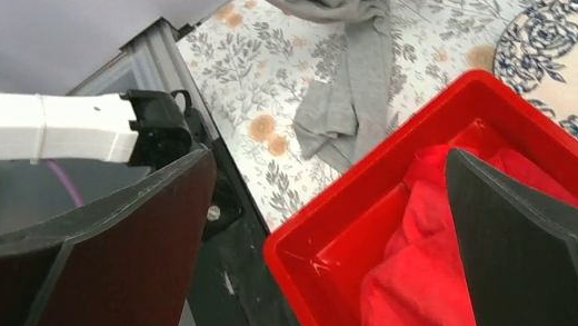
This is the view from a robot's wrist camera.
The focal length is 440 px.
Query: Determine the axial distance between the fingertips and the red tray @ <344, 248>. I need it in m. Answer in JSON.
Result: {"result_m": 0.105}
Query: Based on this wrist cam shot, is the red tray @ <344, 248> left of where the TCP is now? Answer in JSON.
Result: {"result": false}
